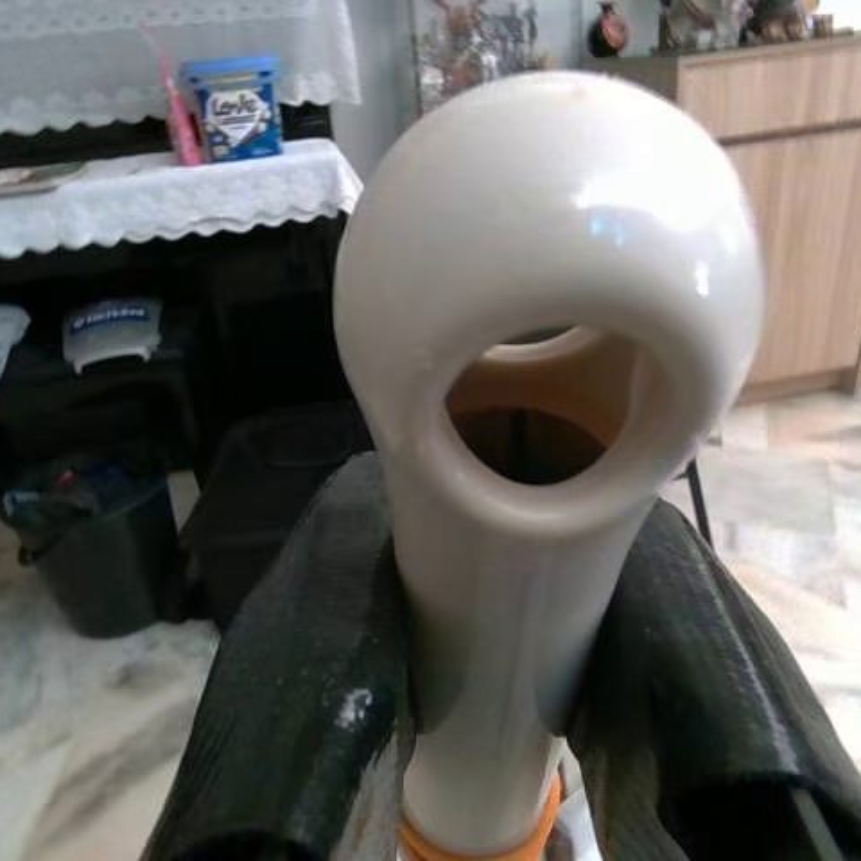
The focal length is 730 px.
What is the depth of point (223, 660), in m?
0.068
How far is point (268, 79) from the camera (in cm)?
123.7
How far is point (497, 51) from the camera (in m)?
1.605
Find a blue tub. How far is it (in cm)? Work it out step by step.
Location: (232, 110)
Edges: (197, 111), (279, 105)
Apparent span = √((279 - 197)² + (111 - 105)²) = 82 px
Physical span ≈ 13.9 cm
Distance = focal length × physical span / apparent span = 730 × 13.9 / 82 = 123.7 cm
